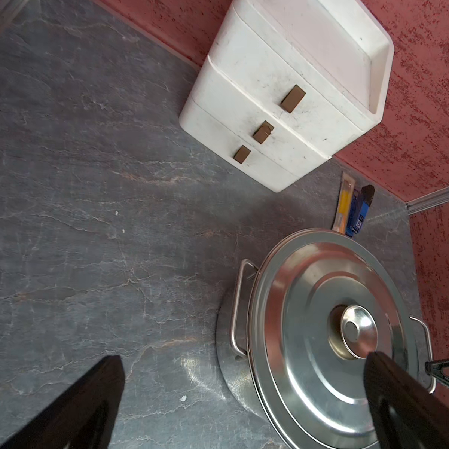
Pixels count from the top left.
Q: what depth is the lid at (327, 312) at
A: 332 mm
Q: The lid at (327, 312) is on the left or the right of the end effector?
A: right
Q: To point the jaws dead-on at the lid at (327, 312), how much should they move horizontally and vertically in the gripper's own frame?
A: 110 mm to the right and 161 mm down
